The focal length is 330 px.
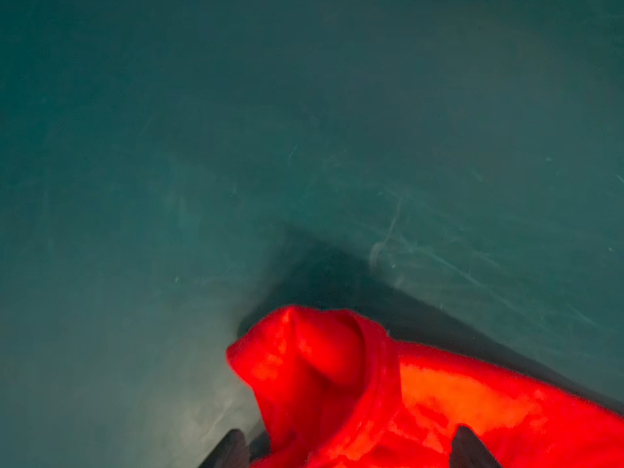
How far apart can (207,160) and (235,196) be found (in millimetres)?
22

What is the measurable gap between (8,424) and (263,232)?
0.566 ft

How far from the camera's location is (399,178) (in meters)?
0.169

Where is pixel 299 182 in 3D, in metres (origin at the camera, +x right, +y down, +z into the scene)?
(-0.006, -0.025, 0.173)

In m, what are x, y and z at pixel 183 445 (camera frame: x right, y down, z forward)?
(-0.071, 0.112, 0.195)

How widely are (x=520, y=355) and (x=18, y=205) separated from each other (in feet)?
0.916

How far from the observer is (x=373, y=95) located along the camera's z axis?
0.541ft

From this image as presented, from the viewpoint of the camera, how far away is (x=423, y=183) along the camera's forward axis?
0.551ft

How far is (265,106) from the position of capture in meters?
0.170

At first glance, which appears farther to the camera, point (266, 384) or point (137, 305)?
point (137, 305)

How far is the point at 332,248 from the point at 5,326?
0.581ft

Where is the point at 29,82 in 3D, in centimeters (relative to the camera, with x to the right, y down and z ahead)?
(-13.6, -6.9, 17.7)

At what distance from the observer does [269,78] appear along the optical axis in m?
0.168

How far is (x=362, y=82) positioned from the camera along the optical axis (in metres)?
0.165

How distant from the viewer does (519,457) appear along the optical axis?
0.175 m

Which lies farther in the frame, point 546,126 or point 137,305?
point 137,305

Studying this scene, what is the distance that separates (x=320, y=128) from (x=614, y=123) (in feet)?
0.518

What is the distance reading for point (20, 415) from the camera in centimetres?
19.9

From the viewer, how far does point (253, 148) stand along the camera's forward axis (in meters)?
0.173

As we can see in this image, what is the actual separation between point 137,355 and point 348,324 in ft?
0.393
